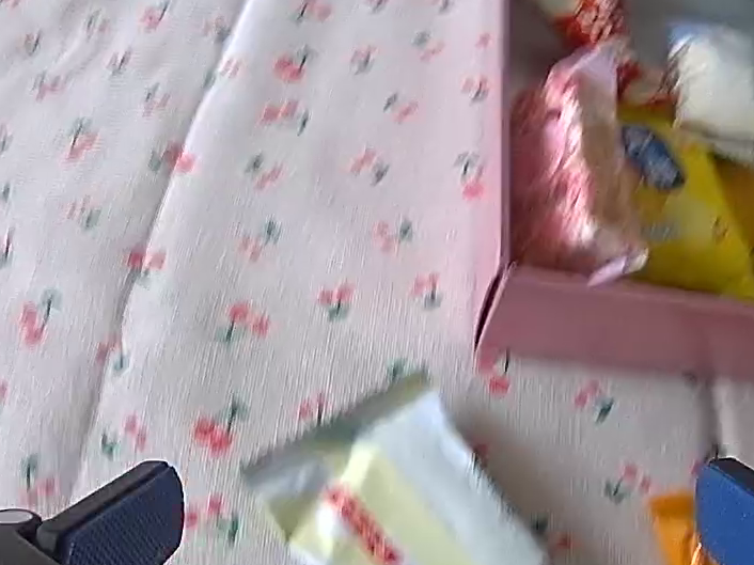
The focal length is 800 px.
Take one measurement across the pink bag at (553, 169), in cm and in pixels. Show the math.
Actual size ≈ 3.8 cm
Edges: (511, 176), (627, 159)
Size in the image = sqrt((627 - 511)^2 + (176 - 159)^2) = 117 px
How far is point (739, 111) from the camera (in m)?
0.278
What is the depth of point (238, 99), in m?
0.296
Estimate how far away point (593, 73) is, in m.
0.264
